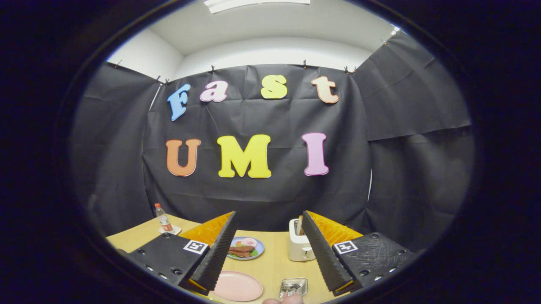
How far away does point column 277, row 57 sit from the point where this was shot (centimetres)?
97.9 cm.

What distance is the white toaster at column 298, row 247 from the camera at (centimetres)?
35.1 cm.

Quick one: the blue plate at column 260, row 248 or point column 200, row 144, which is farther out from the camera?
Point column 200, row 144.

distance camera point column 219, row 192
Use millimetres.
786 mm.

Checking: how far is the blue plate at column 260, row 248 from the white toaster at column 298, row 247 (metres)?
0.234 m.

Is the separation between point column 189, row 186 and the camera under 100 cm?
Yes.

